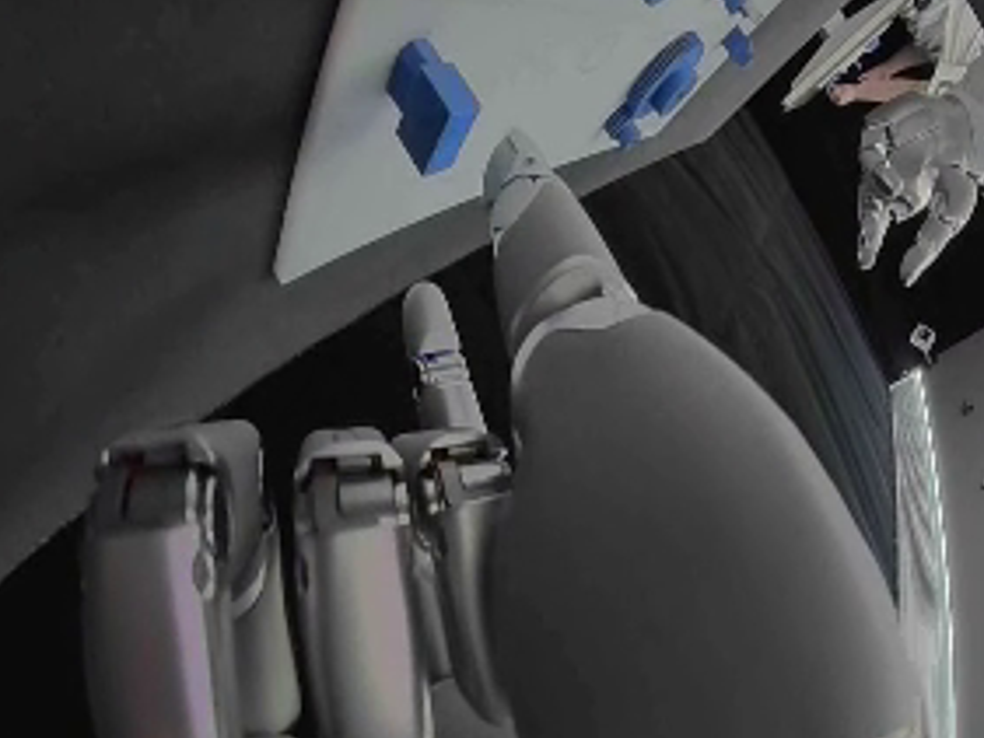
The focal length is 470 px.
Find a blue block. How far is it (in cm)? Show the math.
Position in the image: (432, 103)
Edges: (397, 59), (457, 149)
Apparent size = sqrt((457 - 397)**2 + (149 - 59)**2) = 108 px
True size ~ 2.9 cm
Distance = focal length * true size / apparent size = 470 * 2.9 / 108 = 12.6 cm
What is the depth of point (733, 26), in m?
0.304
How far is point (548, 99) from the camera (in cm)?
21.1
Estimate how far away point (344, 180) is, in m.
0.149
